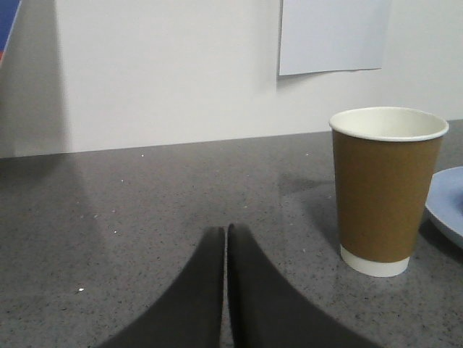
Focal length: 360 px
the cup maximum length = 0.147 metres.
